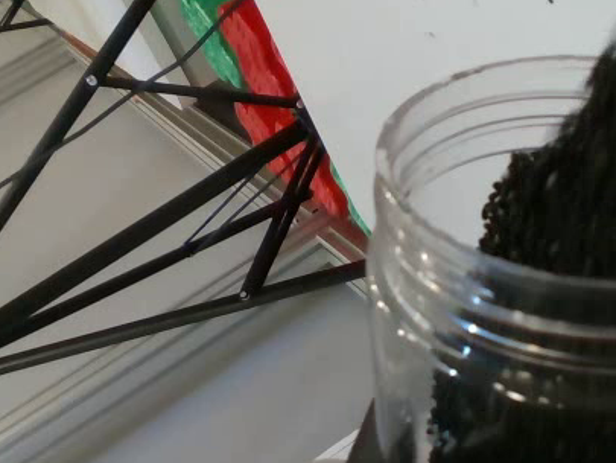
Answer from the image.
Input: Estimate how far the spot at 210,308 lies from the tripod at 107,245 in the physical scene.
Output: 0.131 m.
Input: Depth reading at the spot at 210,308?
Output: 0.824 m.
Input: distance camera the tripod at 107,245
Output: 0.884 m.
